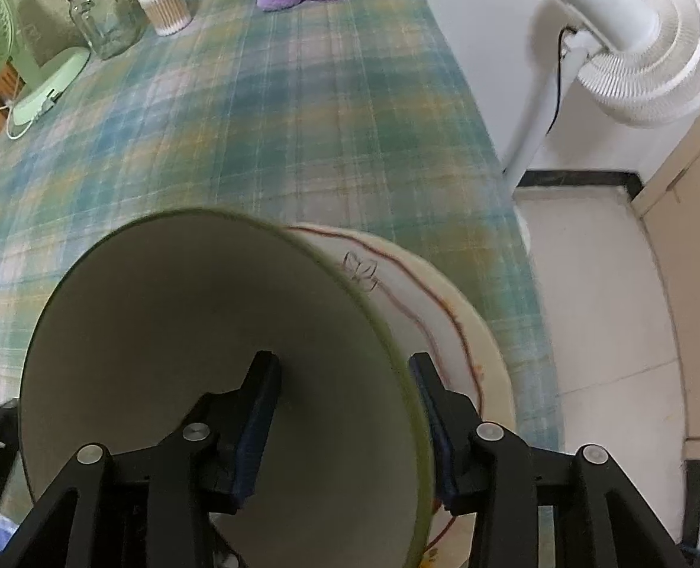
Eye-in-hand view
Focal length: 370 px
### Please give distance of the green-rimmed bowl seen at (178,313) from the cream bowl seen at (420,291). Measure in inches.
Roughly 3.8in.

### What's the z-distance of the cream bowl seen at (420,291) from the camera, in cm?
Looks like 15.5cm.

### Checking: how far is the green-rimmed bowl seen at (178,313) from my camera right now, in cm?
It's about 11.5cm away.

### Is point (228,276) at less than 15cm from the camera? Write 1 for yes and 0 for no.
1

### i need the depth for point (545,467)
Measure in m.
Around 0.068m.

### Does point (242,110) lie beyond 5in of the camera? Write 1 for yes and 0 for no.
1

